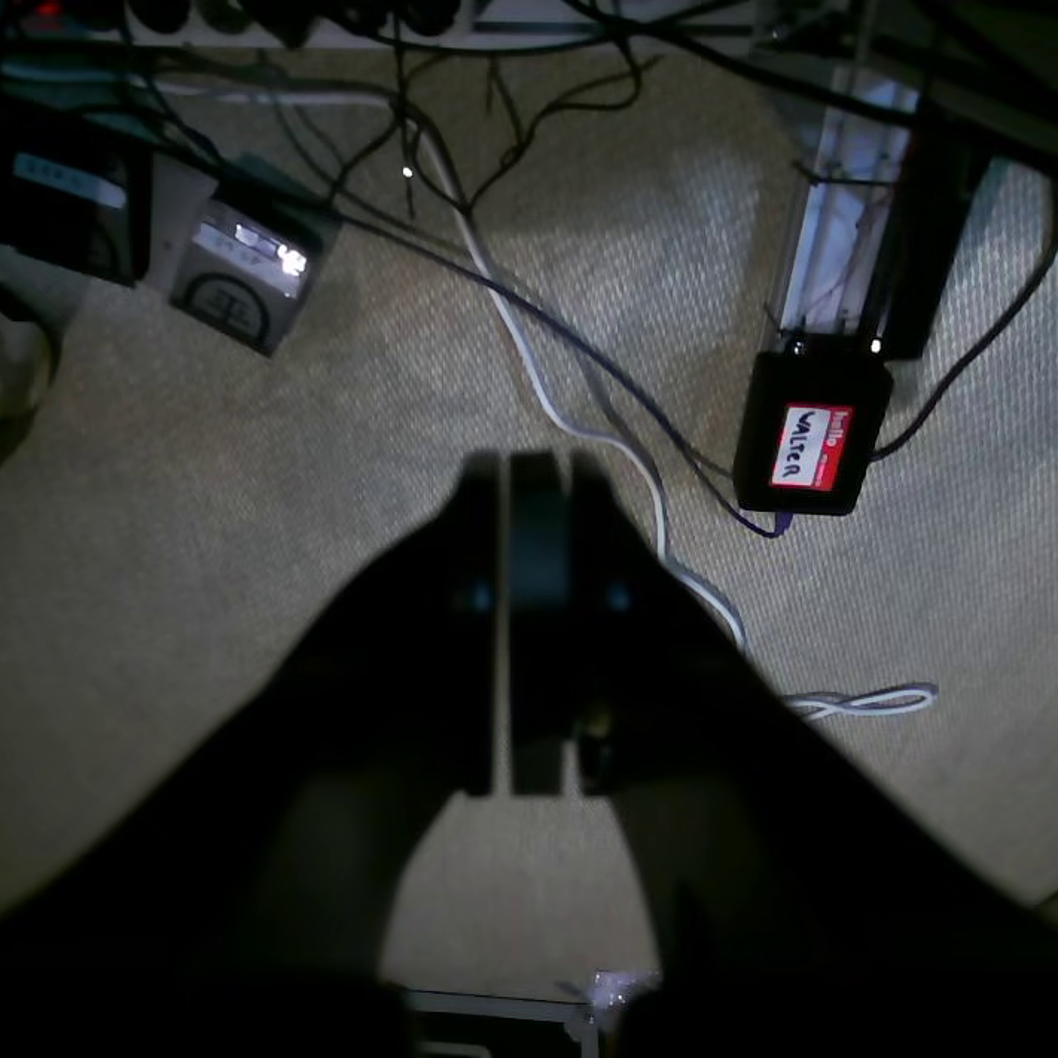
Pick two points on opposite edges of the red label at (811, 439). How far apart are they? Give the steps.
Physical span ≈ 7.2 cm
Opposite edges: (799, 488), (821, 404)
Apparent span = √((821 - 799)² + (488 - 404)²) = 87 px
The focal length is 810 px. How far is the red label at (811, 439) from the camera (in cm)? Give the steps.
Distance from the camera = focal length · physical span / apparent span = 810 · 7.2 / 87 = 67.0 cm
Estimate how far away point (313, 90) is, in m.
0.599
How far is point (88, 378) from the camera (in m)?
0.765
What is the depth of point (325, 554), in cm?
85.8
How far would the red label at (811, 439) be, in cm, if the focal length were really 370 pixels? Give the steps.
Distance from the camera = focal length · physical span / apparent span = 370 · 7.2 / 87 = 30.6 cm
